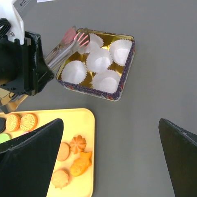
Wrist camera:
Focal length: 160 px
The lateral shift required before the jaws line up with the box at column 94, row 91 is 1.7 inches to the left.
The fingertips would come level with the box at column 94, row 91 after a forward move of 7.4 inches.
